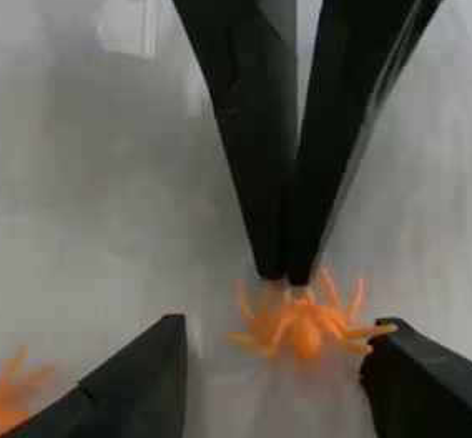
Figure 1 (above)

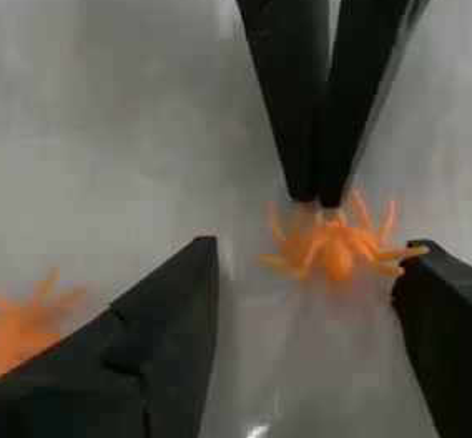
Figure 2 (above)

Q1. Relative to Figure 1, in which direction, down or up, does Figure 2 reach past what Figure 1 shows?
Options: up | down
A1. down

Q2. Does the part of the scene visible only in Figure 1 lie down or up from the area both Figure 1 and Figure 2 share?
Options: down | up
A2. up

